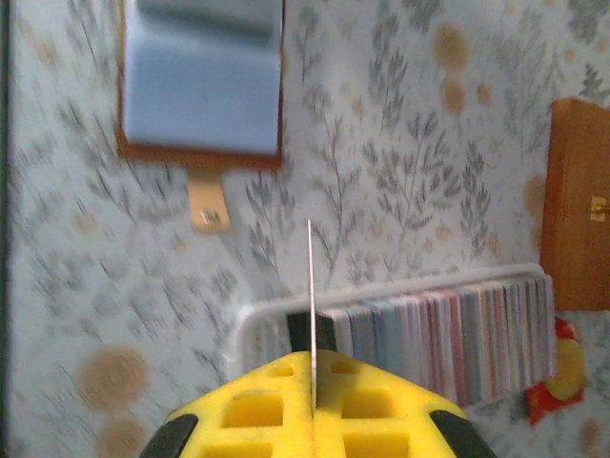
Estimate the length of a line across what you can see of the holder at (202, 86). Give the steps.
Actual span ≈ 10.4 cm
Edge pixels: (118, 114), (281, 116)
Span in pixels = √((281 - 118)² + (116 - 114)²) = 163 px
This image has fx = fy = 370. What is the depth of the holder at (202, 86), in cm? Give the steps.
Depth = focal length · actual span / span in pixels = 370 · 10.4 / 163 = 23.6 cm
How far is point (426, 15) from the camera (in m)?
0.311
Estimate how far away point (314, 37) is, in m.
0.272
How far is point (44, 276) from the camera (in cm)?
21.1
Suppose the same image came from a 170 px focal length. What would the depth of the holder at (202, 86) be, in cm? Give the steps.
Depth = focal length · actual span / span in pixels = 170 · 10.4 / 163 = 10.8 cm
